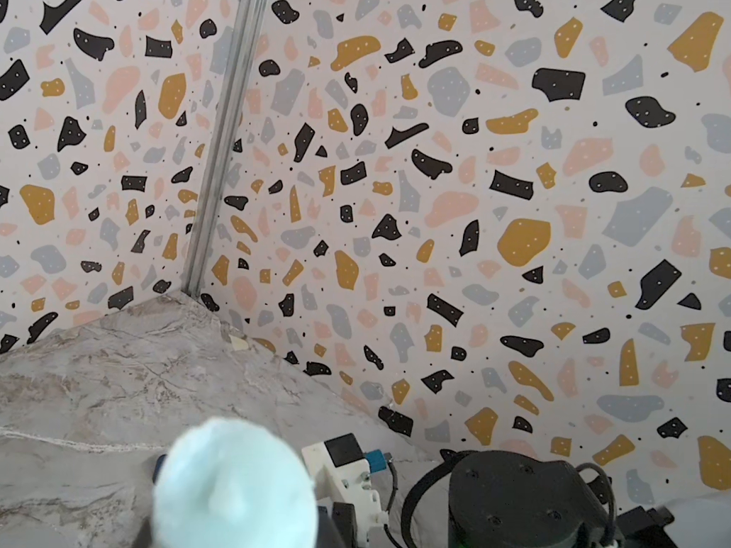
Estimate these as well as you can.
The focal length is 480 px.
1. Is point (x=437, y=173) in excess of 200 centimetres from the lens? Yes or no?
No.
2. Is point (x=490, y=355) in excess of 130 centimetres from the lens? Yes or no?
No.
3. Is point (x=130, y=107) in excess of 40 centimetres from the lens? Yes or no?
Yes.
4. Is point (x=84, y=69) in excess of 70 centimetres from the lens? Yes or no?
No.
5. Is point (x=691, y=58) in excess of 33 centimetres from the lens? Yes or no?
Yes.
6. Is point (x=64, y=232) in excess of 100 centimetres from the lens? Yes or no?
No.
